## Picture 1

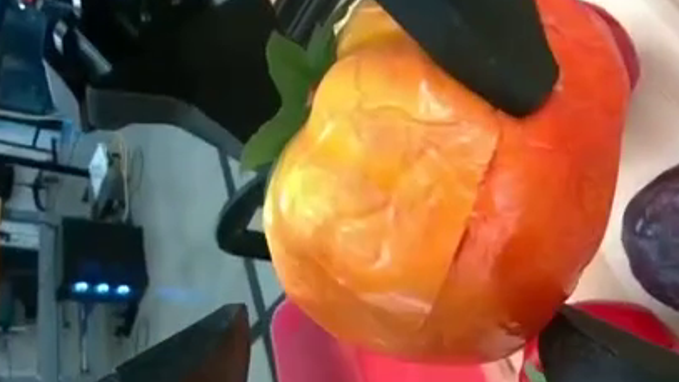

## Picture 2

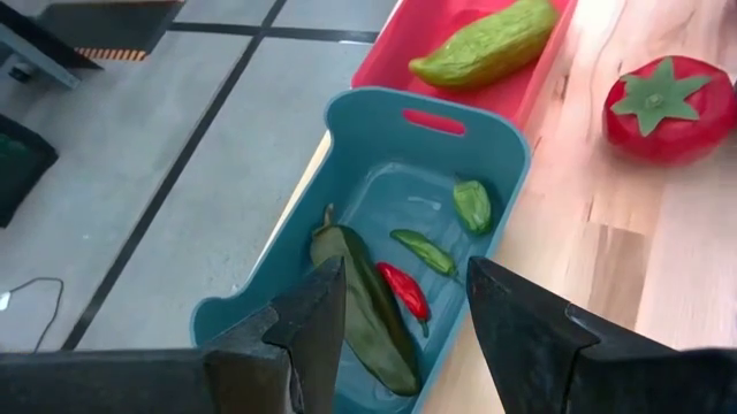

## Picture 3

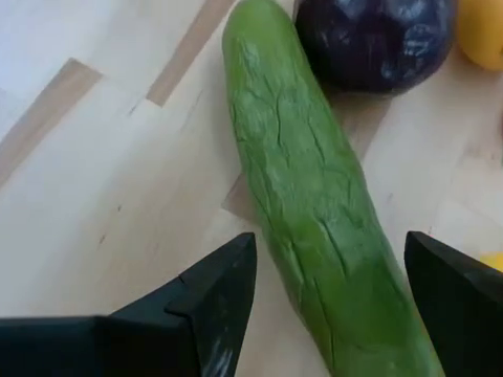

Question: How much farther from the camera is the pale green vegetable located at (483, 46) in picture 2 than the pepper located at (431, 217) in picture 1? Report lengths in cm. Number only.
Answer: 20.9

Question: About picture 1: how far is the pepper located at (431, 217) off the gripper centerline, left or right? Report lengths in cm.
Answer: right by 0.3

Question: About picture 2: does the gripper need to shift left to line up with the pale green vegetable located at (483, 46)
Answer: Nope.

